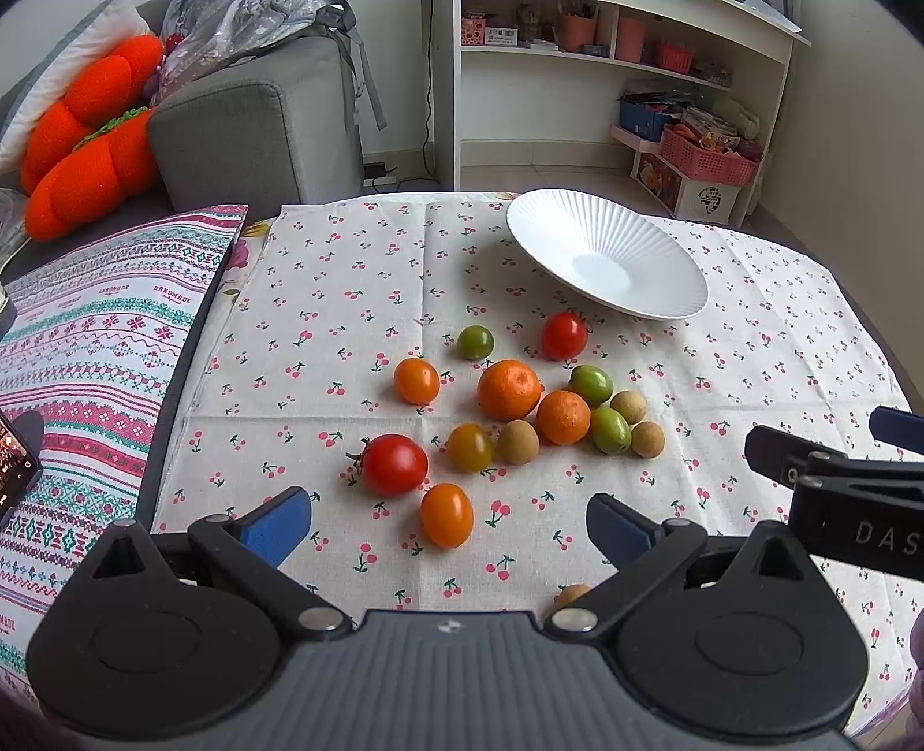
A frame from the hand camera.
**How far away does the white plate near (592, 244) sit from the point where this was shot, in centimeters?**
It's about 41.7 cm away.

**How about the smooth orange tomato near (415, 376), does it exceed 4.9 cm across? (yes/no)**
No

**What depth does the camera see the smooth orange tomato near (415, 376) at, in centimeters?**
29.7 cm, roughly.

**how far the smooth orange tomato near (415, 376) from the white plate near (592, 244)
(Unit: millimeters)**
Around 257 mm, point to point.

